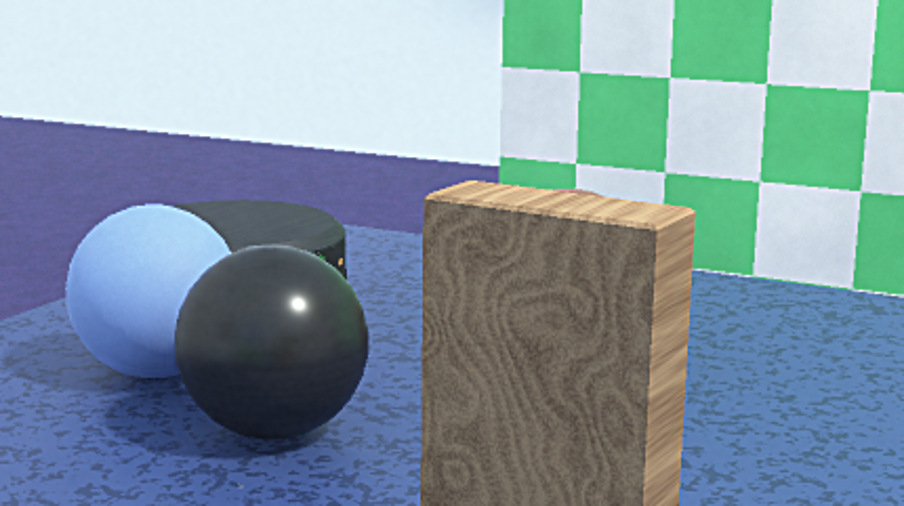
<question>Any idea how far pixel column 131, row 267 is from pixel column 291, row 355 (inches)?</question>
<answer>3 inches.</answer>
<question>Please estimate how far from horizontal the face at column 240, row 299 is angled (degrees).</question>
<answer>48°.</answer>
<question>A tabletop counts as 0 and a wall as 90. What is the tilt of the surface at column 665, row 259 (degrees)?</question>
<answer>90°.</answer>
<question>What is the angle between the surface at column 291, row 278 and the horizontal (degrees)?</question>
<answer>34°.</answer>
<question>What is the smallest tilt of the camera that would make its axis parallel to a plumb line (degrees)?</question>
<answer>76°.</answer>
